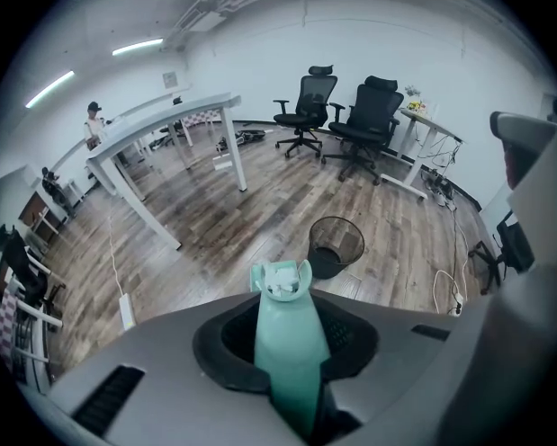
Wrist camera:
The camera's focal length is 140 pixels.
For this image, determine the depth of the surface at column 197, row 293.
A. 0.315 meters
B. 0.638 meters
B.
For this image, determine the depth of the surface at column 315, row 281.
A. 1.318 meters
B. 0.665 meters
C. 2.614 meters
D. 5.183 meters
B.
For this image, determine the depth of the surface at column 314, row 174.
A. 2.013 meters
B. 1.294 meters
B.
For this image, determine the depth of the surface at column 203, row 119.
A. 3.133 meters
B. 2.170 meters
B.
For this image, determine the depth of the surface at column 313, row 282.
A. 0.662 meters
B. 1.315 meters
A.
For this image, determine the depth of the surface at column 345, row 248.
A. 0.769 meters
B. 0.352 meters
A.
